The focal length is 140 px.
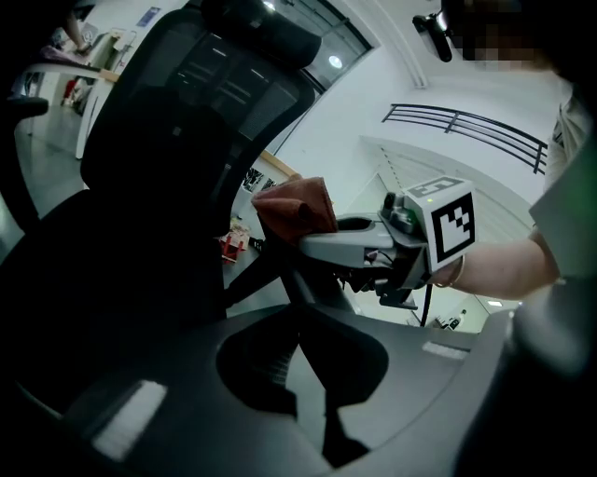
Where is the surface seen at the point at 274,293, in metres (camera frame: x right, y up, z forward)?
(-0.171, -0.429, 1.001)

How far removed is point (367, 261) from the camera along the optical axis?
0.447ft

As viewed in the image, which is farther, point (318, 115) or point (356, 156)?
point (356, 156)

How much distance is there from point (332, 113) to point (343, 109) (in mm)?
270

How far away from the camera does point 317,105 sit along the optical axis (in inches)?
79.67

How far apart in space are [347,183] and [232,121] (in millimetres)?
3396

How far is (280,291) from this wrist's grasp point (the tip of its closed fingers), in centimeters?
102.9

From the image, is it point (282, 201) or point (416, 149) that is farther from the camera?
point (416, 149)

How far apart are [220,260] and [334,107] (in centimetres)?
320.5

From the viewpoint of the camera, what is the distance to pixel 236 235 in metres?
0.99

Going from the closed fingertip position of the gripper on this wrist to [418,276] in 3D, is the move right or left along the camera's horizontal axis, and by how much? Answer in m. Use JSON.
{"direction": "right", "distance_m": 0.107}

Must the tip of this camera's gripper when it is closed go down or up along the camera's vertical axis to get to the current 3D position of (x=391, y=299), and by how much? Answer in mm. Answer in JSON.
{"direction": "down", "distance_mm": 30}

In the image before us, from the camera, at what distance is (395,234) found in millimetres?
119

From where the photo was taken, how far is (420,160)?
205.8 centimetres

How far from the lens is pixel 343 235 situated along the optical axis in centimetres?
14.3

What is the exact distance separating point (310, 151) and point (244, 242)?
2383mm

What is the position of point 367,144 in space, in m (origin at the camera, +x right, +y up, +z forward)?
(1.629, 2.108, 2.752)

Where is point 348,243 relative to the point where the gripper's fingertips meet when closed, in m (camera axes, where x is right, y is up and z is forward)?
(0.041, 0.046, 0.021)

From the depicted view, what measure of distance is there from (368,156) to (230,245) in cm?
358.9

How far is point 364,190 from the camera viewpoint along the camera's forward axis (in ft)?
11.70

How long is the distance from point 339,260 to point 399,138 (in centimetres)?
299.3

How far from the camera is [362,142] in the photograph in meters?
2.68

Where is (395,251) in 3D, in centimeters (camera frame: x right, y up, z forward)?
(9.2, -1.5, 11.8)

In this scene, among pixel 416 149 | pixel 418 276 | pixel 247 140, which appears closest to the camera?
pixel 418 276

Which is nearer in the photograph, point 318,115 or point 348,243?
point 348,243

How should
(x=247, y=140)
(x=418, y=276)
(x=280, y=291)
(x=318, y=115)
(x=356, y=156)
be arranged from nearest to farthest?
(x=418, y=276) → (x=247, y=140) → (x=280, y=291) → (x=318, y=115) → (x=356, y=156)

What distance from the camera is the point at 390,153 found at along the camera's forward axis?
2734 mm
